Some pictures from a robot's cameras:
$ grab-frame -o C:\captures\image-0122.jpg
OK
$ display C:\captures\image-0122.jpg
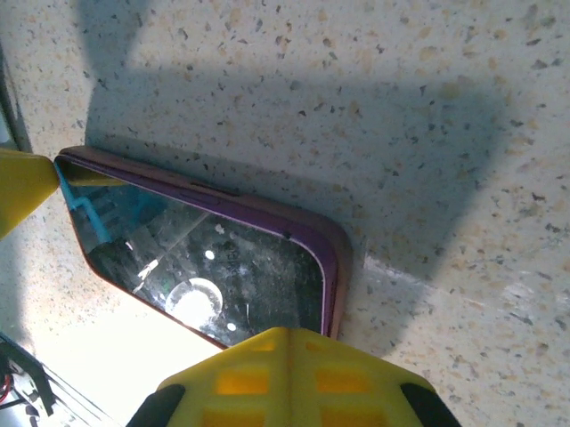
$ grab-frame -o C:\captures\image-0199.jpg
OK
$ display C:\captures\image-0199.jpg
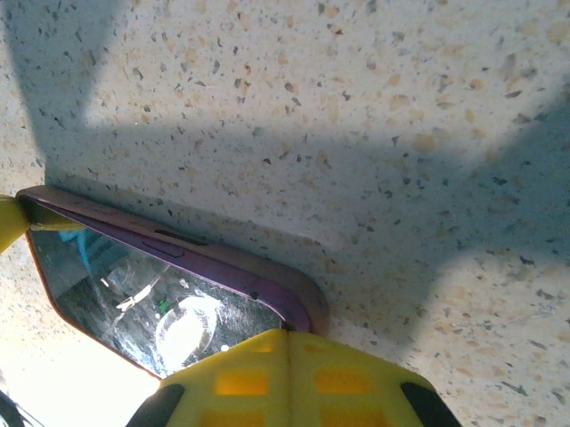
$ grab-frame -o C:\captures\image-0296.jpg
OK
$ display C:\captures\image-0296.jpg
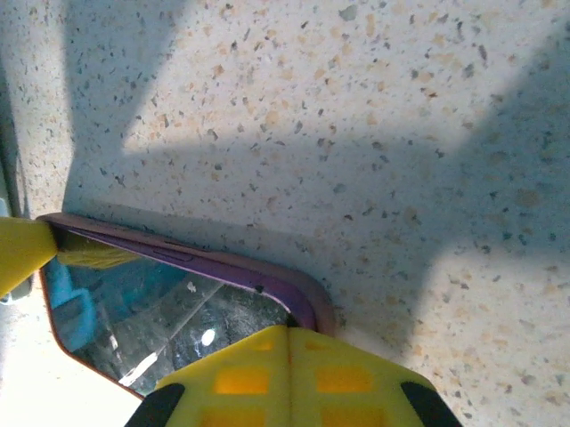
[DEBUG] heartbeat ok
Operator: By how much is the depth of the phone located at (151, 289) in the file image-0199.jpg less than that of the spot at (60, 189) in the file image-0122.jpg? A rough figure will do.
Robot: 72 mm
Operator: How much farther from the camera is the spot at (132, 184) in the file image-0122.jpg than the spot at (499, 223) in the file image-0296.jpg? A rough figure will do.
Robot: 61 mm
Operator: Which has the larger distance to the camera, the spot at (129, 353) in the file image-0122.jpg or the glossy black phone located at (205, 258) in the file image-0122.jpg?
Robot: the spot at (129, 353) in the file image-0122.jpg
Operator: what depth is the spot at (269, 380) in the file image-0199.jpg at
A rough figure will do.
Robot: 66 mm
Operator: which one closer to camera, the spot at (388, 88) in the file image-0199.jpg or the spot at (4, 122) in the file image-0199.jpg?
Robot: the spot at (388, 88) in the file image-0199.jpg
